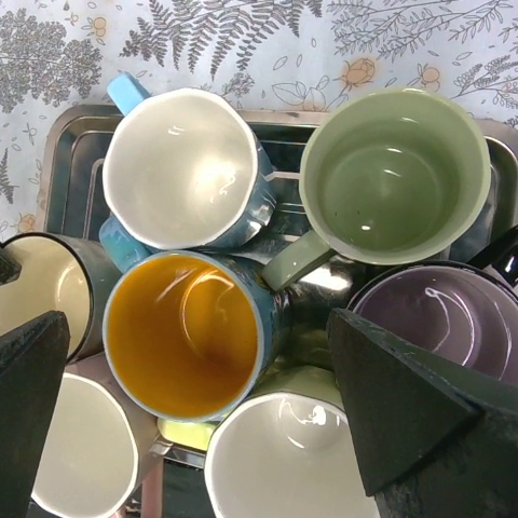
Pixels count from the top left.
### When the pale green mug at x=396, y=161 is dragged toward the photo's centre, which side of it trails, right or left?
Right

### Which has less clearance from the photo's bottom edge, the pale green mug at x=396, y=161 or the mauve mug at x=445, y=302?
The mauve mug

